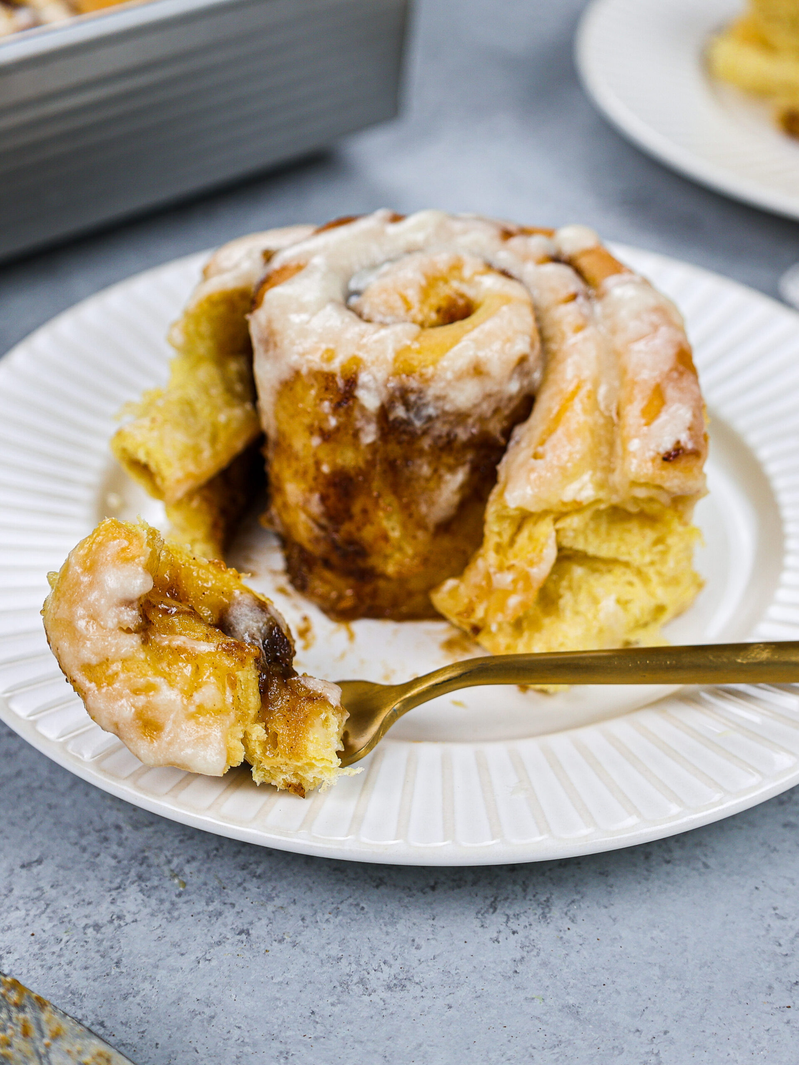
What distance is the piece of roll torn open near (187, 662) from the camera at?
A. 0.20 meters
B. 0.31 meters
B. 0.31 meters
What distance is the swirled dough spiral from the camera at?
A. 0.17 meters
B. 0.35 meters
B. 0.35 meters
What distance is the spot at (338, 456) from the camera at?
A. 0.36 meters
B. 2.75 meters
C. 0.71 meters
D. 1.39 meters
A. 0.36 meters
